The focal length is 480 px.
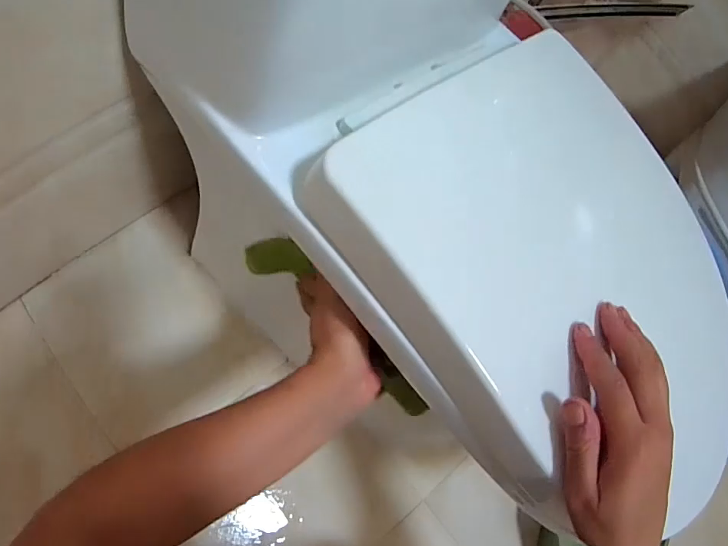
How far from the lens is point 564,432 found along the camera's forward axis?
24.8 centimetres

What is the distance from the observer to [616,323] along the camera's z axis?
0.903ft

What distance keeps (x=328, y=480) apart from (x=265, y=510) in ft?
0.318

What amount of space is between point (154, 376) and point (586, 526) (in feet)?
1.759

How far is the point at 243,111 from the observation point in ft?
0.964

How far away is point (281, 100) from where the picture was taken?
11.76 inches

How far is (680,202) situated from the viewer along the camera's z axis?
406 millimetres

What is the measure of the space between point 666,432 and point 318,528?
0.489 metres

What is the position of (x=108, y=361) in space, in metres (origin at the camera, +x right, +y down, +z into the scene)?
(-0.334, 0.118, 0.554)

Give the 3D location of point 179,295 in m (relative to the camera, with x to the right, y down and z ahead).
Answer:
(-0.255, 0.031, 0.620)

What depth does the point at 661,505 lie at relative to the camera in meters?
0.228

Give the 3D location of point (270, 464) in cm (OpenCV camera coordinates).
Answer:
(-6.0, 13.2, 30.3)

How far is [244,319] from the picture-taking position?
646mm

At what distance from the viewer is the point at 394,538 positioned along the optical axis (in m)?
0.629

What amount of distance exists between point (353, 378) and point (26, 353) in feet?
1.544

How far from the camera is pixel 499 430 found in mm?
267
